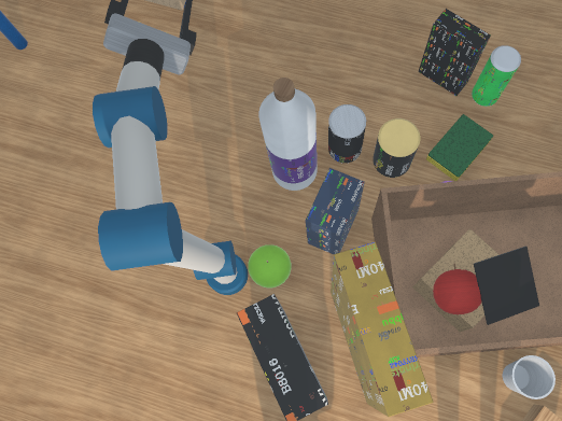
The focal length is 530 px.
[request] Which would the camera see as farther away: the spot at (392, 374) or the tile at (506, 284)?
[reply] The tile at (506, 284)
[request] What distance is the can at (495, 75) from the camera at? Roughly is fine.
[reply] 0.96 m
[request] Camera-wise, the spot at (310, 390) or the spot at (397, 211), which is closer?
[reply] The spot at (310, 390)
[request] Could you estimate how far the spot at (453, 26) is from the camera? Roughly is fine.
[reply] 0.94 m
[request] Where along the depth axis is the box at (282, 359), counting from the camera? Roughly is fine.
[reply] 0.75 m
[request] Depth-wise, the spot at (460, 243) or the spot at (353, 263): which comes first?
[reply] The spot at (353, 263)
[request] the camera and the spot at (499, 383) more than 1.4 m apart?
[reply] No
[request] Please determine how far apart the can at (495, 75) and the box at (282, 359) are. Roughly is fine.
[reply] 0.63 m
